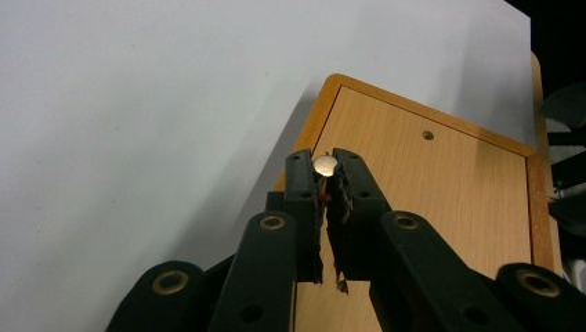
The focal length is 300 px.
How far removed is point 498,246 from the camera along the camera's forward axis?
123 mm

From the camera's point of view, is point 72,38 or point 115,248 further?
point 72,38

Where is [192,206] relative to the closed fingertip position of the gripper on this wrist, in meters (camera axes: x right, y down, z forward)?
(-0.054, 0.010, 0.018)

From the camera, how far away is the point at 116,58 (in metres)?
0.151

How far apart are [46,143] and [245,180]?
8.4cm

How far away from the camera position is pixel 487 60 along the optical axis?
26.4 cm

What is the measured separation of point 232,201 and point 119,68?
8.9cm

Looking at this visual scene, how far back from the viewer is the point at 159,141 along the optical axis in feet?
0.458

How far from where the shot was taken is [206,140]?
147 millimetres

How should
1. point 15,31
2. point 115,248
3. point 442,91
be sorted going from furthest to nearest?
1. point 442,91
2. point 15,31
3. point 115,248

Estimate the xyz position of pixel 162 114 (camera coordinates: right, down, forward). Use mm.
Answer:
(-64, -25, 146)

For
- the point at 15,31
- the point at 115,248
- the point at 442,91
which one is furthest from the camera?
the point at 442,91

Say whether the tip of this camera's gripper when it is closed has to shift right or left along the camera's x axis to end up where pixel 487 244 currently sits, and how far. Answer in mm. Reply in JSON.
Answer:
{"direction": "right", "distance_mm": 71}

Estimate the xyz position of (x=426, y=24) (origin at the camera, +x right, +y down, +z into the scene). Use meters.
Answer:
(0.115, -0.123, 0.259)

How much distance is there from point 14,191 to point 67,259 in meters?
0.034

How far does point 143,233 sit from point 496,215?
0.153 metres

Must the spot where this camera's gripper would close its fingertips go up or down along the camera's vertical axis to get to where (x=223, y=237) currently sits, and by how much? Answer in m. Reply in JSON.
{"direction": "down", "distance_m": 0.023}

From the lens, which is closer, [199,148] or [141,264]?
[141,264]

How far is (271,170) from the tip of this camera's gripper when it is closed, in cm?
4.3

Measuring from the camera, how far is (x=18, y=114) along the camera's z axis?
12.6cm

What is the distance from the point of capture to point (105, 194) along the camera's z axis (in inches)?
4.84

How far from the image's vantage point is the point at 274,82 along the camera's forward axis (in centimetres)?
17.7

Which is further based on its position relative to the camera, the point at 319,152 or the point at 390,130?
the point at 390,130

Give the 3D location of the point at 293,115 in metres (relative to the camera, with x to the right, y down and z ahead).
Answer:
(0.000, -0.029, 0.171)

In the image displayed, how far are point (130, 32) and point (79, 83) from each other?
0.136 feet

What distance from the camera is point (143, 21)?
0.544ft

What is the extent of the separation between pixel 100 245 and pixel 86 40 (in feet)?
0.343
